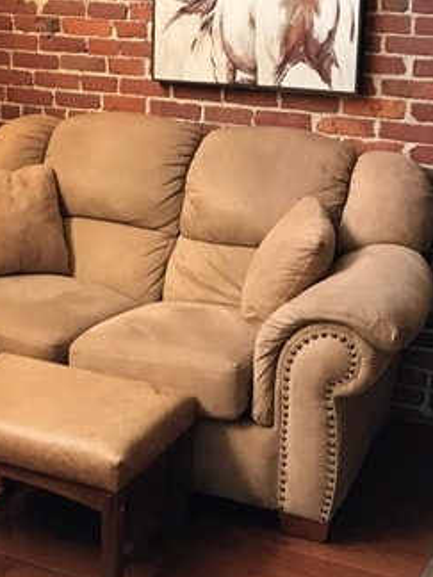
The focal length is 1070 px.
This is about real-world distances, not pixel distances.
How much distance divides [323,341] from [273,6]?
1.30 metres

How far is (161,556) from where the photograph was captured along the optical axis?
2.87 meters

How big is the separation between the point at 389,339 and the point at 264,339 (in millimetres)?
328

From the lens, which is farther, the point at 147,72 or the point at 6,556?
the point at 147,72

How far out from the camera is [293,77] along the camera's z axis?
11.7ft

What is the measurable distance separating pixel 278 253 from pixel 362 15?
2.99 ft

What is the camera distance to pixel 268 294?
3.06 meters

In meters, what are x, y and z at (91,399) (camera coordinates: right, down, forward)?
(-0.31, 0.27, 2.72)

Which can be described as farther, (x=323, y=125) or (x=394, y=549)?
(x=323, y=125)

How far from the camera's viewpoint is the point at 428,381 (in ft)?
11.9

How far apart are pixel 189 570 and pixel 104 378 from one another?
20.4 inches

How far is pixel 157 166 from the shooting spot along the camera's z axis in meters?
3.56

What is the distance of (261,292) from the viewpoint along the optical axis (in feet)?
10.1

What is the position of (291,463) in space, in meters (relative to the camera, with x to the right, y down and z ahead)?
(0.19, 0.45, 2.90)

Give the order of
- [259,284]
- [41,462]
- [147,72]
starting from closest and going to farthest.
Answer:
1. [41,462]
2. [259,284]
3. [147,72]

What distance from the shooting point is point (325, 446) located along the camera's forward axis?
2.86m

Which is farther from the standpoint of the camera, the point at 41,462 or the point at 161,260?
the point at 161,260

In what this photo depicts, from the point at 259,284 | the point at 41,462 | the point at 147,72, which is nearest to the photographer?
the point at 41,462

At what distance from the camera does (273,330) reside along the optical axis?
9.27 feet

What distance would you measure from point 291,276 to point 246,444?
465 millimetres

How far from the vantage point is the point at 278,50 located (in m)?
3.55

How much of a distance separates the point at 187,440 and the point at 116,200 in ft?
3.26

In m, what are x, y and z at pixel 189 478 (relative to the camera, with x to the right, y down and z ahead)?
(-0.07, 0.51, 2.99)
